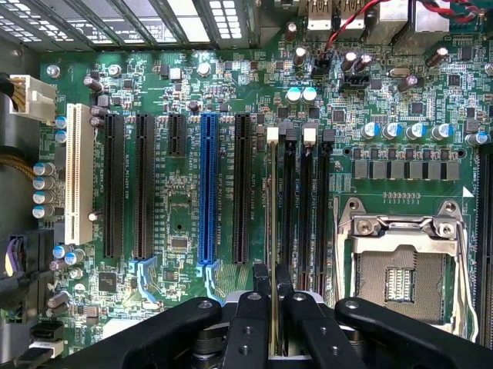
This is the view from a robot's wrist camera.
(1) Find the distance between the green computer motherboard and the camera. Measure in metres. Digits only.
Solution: 0.178
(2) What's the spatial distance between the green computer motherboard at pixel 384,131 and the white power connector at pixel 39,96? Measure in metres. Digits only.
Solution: 0.205
